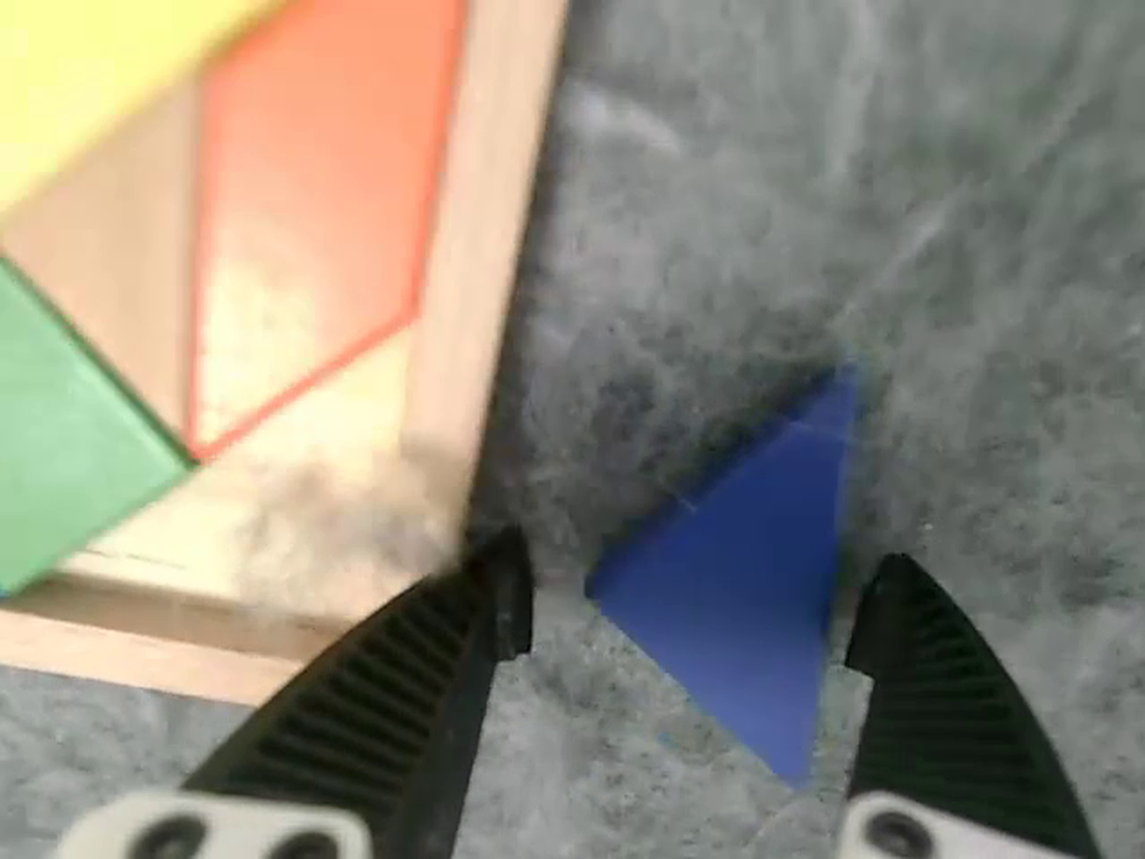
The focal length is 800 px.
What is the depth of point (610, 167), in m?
0.101
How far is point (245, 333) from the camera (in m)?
0.103
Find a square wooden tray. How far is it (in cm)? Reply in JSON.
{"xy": [492, 251], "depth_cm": 9.7}
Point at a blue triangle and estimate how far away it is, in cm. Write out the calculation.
Pixel: (743, 593)
Edges: (609, 547), (834, 579)
Size in pixels = sqrt((834 - 609)^2 + (579 - 547)^2) = 227 px
Physical size ≈ 3.3 cm
Distance from the camera = focal length * physical size / size in pixels = 800 * 3.3 / 227 = 11.6 cm
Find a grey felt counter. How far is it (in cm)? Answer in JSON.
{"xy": [931, 215], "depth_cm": 10.3}
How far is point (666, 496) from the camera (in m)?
0.118
